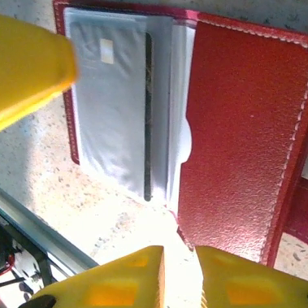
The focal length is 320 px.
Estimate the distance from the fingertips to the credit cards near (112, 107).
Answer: 93 mm
